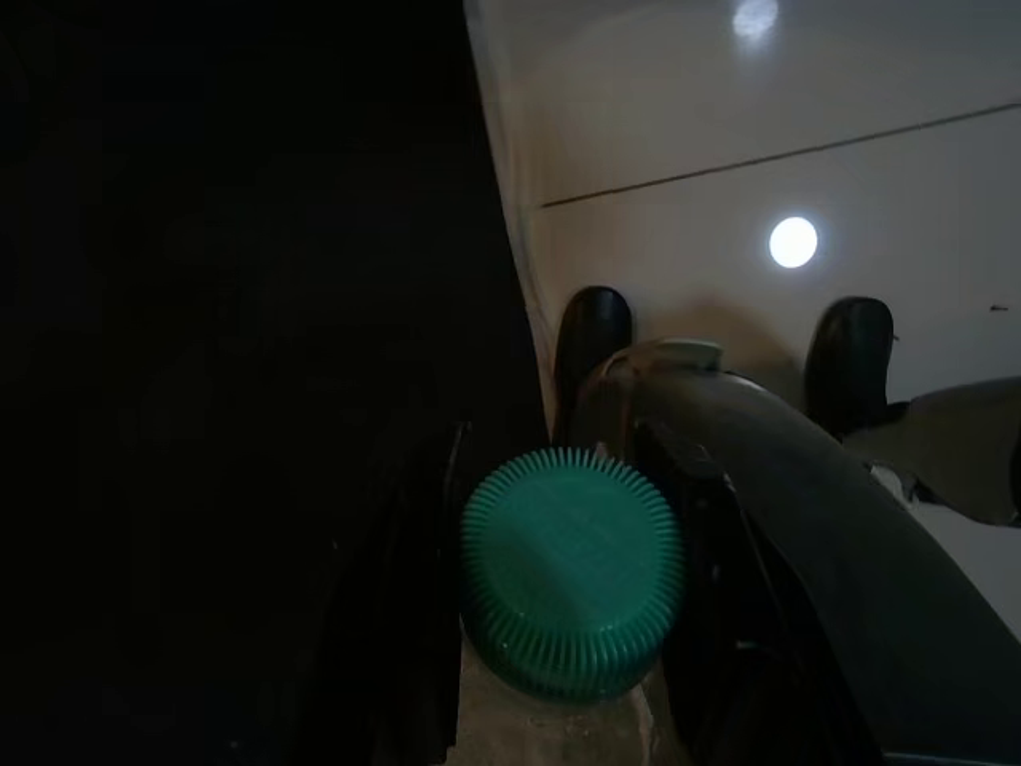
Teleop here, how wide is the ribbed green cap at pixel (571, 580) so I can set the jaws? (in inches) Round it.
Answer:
1
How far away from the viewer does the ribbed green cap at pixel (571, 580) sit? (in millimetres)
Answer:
77
